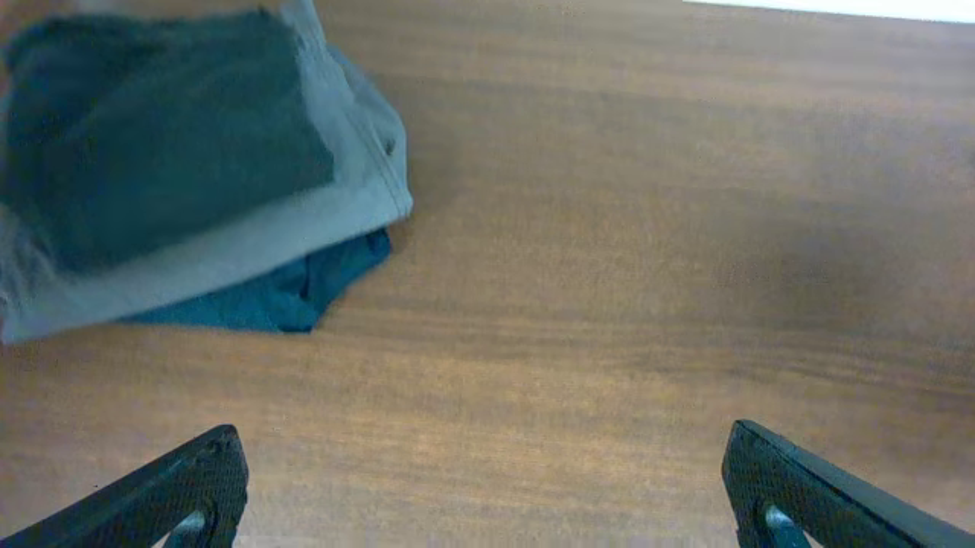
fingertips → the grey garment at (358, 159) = 0.305 meters
